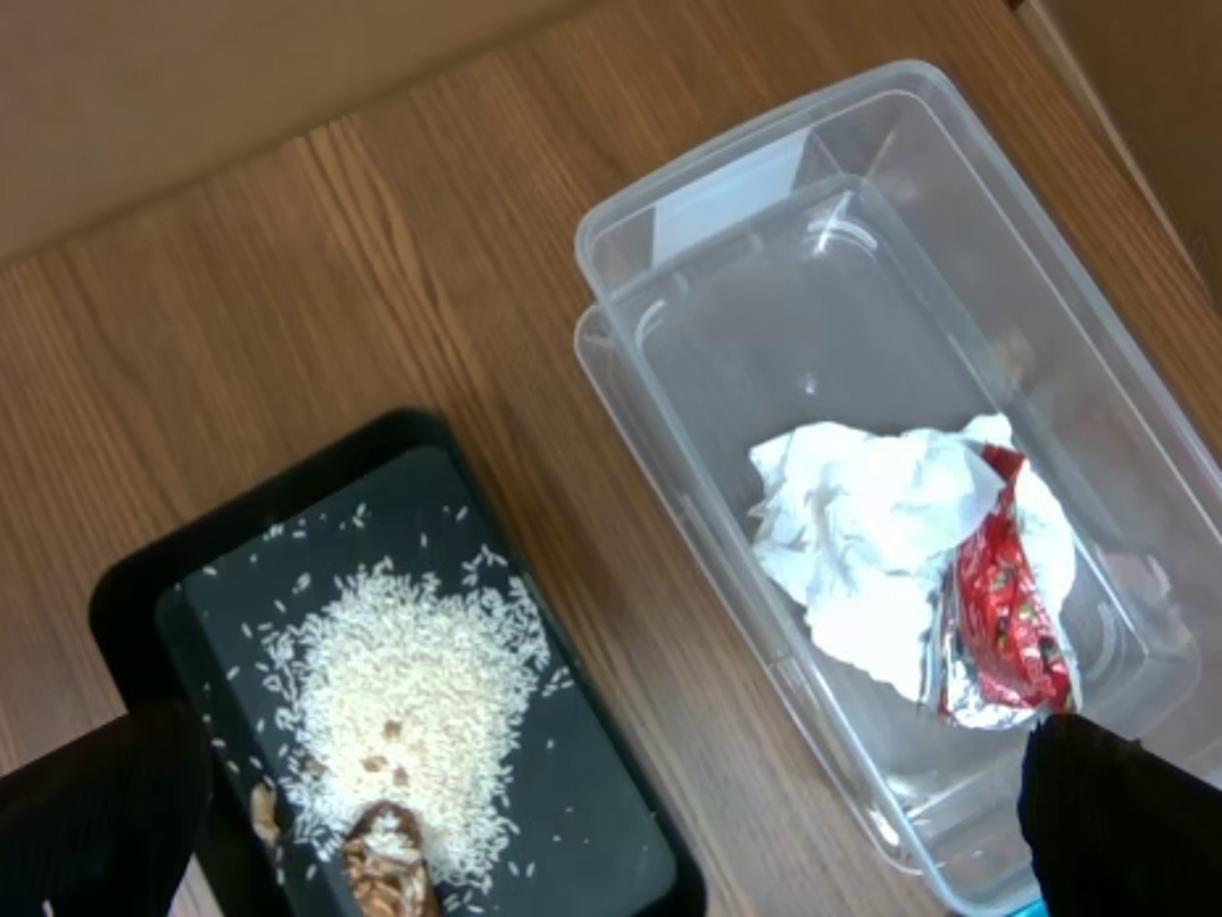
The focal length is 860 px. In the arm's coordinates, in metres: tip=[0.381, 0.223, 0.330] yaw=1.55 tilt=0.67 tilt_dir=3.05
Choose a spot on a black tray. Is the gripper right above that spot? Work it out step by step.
Black tray: pixel (198, 586)
Going straight down, the gripper lands at: (580, 655)
Offset right in the picture ≈ -0.191 m
Offset up in the picture ≈ 0.032 m
Picture right, in the arm's axes = (cos(yaw), sin(yaw)) = (cos(1.55), sin(1.55)) = (0.021, 1.000)
Picture up, in the arm's axes = (-sin(yaw), cos(yaw)) = (-1.000, 0.021)
Move = offset right × picture right + offset up × picture up = -0.191 × (0.021, 1.000) + 0.032 × (-1.000, 0.021) = (-0.036, -0.190) m
Target = tip + move = (0.381, 0.223) + (-0.036, -0.190) = (0.345, 0.033) m
Length of the move = √((-0.036)² + (-0.190)²) = 0.193 m
Lined up (within 0.02 m)? 0.193 ≥ 0.02, so no
